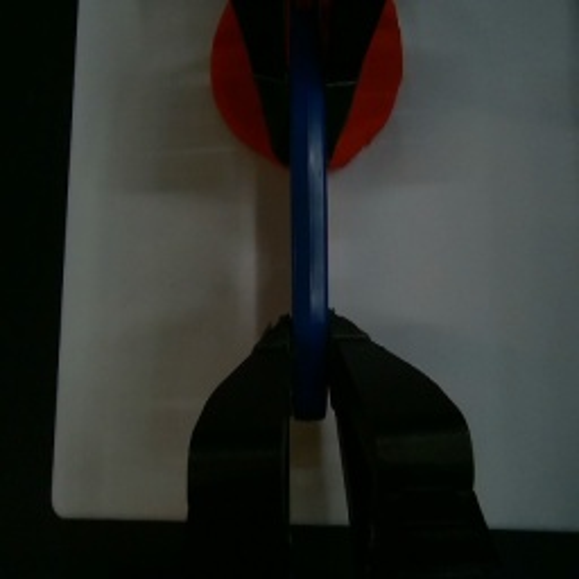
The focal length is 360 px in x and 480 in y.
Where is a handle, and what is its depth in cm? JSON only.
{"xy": [308, 204], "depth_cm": 12.4}
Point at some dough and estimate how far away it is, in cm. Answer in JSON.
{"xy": [376, 82], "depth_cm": 16.8}
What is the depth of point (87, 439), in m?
0.163
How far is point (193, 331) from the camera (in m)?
0.167
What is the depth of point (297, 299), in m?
0.122
